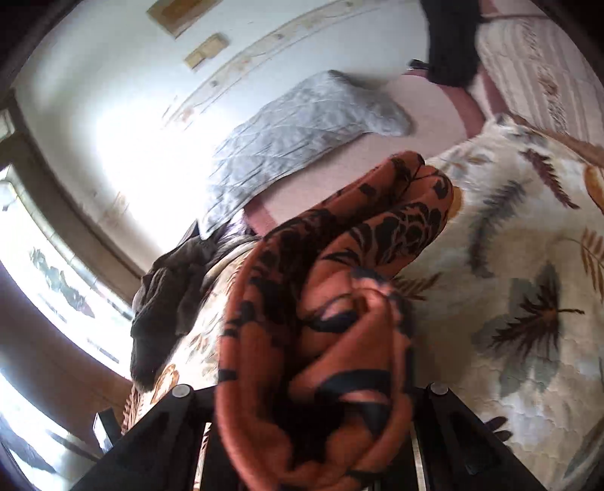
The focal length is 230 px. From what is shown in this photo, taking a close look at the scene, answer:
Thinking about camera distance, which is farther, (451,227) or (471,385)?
(451,227)

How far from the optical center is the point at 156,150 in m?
0.77

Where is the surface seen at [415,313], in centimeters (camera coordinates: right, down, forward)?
(14.0, 6.1, 27.2)

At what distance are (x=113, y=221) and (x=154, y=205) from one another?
0.38 meters

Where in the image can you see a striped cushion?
[544,72]

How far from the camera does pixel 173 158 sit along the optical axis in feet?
2.65

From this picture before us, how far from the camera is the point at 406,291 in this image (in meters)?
0.30

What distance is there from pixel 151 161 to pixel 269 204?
2.283ft

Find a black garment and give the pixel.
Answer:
[449, 42]

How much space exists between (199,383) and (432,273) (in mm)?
471

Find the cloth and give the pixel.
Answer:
(321, 321)

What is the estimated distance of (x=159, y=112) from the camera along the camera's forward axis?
0.66 meters

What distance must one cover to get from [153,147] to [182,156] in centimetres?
16.8

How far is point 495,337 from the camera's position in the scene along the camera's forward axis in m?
0.18

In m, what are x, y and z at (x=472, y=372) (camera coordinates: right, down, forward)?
(0.174, 0.112, 0.178)

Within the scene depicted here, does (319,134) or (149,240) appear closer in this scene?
(319,134)

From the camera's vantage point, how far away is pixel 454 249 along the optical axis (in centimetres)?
29.8

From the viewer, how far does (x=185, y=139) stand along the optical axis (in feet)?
2.50

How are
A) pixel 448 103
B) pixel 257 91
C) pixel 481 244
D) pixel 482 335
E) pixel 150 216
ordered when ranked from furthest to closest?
pixel 150 216, pixel 257 91, pixel 448 103, pixel 481 244, pixel 482 335

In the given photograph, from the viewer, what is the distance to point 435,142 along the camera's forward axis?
1.578 ft
